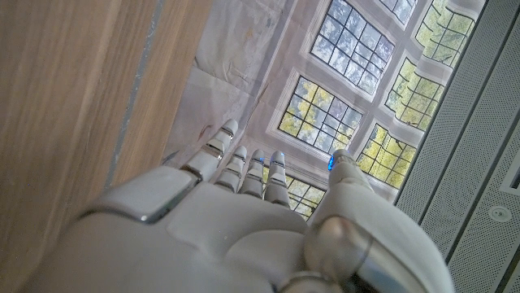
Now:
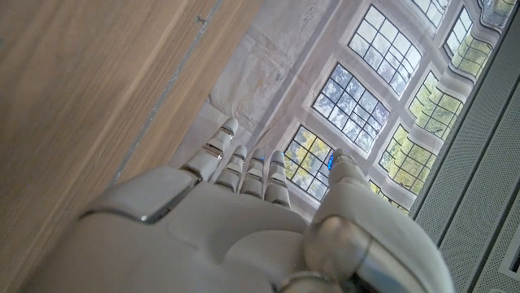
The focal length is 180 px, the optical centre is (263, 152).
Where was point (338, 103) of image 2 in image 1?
[338, 44]
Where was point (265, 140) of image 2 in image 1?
[264, 99]
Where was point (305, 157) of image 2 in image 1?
[308, 110]
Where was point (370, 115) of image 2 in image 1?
[372, 53]
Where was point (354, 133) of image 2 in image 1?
[357, 76]
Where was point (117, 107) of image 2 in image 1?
[91, 72]
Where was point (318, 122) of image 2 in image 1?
[318, 69]
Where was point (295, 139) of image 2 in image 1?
[296, 92]
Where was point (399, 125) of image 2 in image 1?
[405, 59]
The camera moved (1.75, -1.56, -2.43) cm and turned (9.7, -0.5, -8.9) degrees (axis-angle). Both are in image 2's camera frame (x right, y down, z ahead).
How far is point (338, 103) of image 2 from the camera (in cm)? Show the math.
Match in image 1: (338, 44)
Lens distortion: small, but non-square pixels can throw off triangulation
Depth by eye ~ 61.4 cm
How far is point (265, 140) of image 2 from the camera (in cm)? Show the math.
Match in image 1: (264, 99)
Lens distortion: small
With the camera's turn undone = (264, 99) rotated by (-9.7, 0.5, 8.9) degrees = (271, 132)
Shift in y = 132 - 140 = -8 px, too small to triangulate
Depth by eye ~ 58.1 cm
